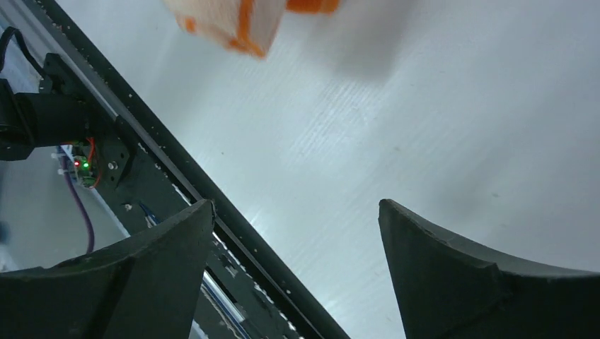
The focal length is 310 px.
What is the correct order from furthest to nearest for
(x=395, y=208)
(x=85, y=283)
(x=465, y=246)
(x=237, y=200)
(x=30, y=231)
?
1. (x=30, y=231)
2. (x=237, y=200)
3. (x=395, y=208)
4. (x=465, y=246)
5. (x=85, y=283)

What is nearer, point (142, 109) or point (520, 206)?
point (520, 206)

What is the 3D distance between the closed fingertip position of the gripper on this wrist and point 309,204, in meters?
0.117

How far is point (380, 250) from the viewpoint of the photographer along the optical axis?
9.56 inches

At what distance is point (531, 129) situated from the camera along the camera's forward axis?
0.184 m

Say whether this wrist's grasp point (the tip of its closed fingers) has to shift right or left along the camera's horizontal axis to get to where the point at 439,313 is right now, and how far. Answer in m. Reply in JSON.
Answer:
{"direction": "right", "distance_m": 0.042}

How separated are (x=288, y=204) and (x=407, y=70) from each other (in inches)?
5.77

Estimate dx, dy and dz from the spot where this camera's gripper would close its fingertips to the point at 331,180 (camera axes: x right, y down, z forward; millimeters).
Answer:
(29, -9, 102)

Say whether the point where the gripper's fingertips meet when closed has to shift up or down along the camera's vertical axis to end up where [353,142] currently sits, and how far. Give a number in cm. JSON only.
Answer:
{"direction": "up", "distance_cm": 3.9}

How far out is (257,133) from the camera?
27.7 cm

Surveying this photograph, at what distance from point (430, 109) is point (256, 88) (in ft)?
0.474

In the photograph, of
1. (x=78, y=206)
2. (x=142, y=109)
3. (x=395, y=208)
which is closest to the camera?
(x=395, y=208)

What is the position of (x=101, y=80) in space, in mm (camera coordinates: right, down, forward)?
(-243, -111, 373)

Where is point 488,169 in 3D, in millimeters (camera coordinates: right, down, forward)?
(124, -1, 198)

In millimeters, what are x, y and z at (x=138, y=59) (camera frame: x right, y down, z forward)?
(-176, -122, 334)

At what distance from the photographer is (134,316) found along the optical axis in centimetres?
7.8

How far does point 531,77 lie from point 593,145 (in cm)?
5.1

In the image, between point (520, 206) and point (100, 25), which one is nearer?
point (520, 206)

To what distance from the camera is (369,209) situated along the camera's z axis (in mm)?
241

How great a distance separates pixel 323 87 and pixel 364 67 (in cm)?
3.5

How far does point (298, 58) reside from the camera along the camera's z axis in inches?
9.70

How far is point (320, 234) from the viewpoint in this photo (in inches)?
10.46

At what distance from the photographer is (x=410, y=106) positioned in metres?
0.214

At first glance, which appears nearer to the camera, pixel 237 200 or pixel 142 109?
pixel 237 200

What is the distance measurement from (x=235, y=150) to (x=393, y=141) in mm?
148

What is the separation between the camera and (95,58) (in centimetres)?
37.0

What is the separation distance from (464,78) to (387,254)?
0.433ft
